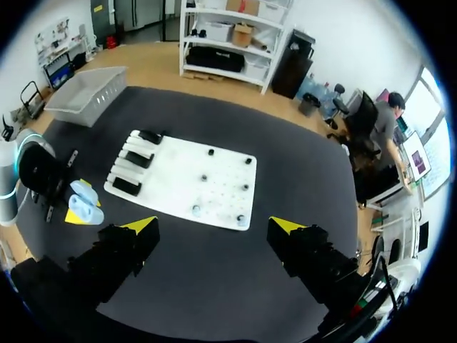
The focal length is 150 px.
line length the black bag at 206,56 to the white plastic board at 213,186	192 centimetres
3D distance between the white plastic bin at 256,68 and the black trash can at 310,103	78 centimetres
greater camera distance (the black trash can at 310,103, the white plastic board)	The black trash can
